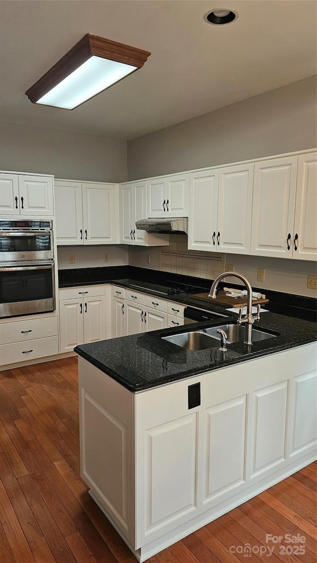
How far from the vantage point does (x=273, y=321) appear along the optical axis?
2.67 metres

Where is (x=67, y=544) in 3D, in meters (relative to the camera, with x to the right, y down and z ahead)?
(-0.45, 1.31, 1.90)

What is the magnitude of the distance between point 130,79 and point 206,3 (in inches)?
44.8

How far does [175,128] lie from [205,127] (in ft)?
1.80

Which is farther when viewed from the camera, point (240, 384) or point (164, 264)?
point (164, 264)

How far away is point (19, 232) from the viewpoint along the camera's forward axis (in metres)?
3.96

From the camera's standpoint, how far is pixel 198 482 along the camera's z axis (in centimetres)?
191

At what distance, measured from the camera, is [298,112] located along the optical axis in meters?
3.06

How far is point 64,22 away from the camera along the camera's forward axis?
217cm

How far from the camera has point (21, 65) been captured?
276 cm

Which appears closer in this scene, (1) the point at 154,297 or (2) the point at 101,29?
(2) the point at 101,29

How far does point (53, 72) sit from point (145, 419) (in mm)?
2487

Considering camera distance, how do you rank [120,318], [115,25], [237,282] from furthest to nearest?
[120,318] → [237,282] → [115,25]

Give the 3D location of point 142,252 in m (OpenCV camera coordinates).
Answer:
(-0.21, -0.40, 5.22)

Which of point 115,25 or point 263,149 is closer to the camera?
point 115,25

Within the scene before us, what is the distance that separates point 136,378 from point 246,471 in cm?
96

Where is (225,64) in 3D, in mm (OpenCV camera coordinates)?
(476, -1553, 2730)

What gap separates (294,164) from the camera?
9.14 feet

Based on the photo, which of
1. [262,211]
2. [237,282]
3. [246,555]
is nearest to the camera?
[246,555]

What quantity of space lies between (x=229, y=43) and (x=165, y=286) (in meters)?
2.58

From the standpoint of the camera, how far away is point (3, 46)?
2.48 metres

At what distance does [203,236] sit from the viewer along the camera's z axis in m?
3.66

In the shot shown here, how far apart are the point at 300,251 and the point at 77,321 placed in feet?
9.12
